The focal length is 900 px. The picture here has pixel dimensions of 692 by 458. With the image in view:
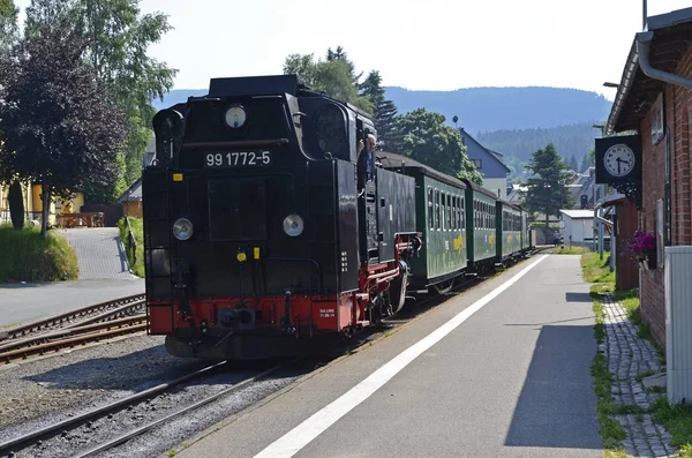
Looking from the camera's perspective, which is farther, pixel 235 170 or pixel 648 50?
pixel 235 170

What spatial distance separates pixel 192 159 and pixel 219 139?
0.44 m

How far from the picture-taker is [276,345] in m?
11.0

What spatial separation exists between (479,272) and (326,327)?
797 inches

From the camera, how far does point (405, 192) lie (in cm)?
1525

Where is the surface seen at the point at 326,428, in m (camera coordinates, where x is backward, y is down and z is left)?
(-7.59, 1.67, 0.16)

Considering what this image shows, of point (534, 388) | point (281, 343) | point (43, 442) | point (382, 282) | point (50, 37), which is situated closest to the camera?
point (43, 442)

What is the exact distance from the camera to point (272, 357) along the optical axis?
1116 centimetres

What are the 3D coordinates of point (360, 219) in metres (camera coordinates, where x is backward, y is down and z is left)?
(-11.79, -0.12, -0.19)

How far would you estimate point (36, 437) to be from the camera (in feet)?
25.5

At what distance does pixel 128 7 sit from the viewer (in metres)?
46.3

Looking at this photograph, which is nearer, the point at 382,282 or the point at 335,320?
the point at 335,320

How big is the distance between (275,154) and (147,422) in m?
3.84

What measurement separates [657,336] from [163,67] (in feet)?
130

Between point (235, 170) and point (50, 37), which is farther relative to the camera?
point (50, 37)

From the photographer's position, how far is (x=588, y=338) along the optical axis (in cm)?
1359

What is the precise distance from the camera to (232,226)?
10969 millimetres

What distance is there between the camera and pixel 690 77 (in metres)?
9.15

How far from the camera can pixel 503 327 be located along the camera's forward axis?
15109mm

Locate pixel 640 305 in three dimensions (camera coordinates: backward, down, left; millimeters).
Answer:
(-16109, 1356, -5248)

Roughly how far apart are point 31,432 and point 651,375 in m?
6.37

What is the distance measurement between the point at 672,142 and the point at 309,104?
4444mm

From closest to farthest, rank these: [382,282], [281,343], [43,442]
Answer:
[43,442] < [281,343] < [382,282]
